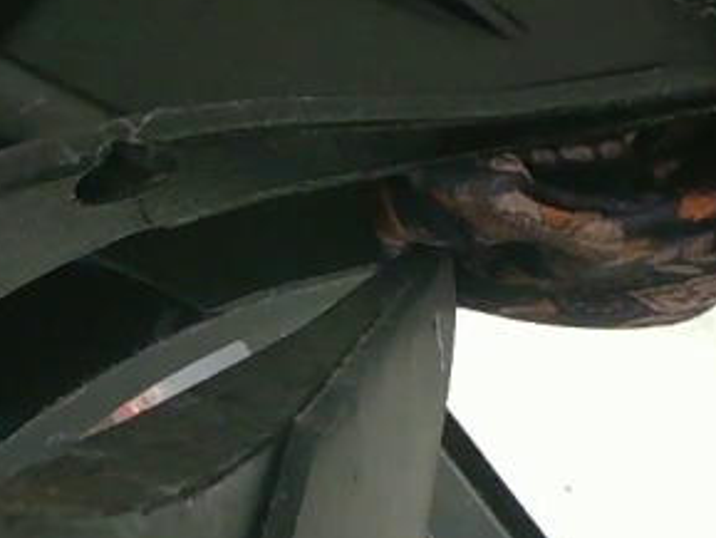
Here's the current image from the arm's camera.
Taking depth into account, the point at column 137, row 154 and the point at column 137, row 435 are 0.029 meters apart.
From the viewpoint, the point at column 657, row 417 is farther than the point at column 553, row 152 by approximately 0.093 meters.
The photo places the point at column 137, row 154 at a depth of 0.108 meters.
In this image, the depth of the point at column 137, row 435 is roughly 0.091 meters.
